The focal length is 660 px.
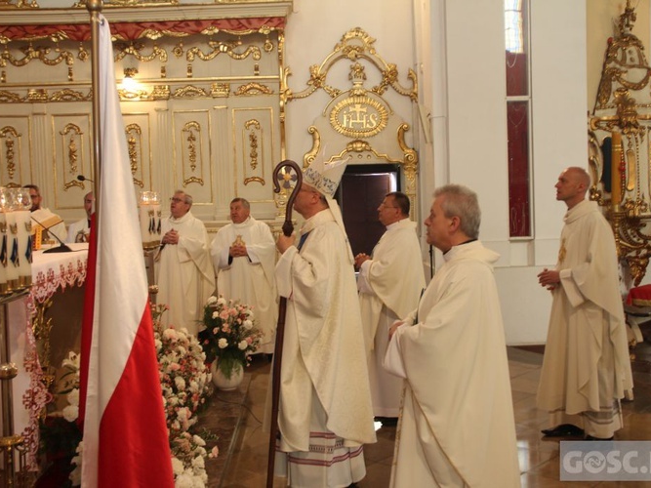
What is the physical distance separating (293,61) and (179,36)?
5.43 feet

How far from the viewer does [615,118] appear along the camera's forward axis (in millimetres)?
8931

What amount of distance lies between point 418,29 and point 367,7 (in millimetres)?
890

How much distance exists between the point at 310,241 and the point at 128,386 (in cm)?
191

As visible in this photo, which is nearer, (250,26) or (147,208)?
(147,208)

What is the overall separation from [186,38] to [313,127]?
7.30 feet

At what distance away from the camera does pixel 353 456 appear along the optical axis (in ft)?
13.1

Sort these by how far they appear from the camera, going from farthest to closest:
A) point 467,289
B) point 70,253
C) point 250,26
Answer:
1. point 250,26
2. point 70,253
3. point 467,289

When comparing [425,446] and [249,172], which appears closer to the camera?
[425,446]

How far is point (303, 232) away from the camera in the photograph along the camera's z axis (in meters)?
4.03

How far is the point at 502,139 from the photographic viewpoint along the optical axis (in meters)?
8.04

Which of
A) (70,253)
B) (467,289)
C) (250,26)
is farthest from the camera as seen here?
(250,26)

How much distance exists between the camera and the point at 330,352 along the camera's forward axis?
151 inches

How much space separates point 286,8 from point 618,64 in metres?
4.63

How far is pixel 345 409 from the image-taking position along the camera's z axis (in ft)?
12.5

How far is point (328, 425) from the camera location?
12.3 feet

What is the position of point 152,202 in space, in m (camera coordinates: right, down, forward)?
(-1.04, -0.25, 3.99)

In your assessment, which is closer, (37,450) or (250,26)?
(37,450)

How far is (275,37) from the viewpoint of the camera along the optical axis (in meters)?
9.53

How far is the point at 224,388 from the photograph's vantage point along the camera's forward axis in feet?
18.7

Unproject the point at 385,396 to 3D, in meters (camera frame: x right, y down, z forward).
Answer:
(0.48, 1.24, 5.38)

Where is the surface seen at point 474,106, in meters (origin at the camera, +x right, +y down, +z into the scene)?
(1.81, -1.67, 8.04)

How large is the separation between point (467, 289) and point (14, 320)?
1.96 m
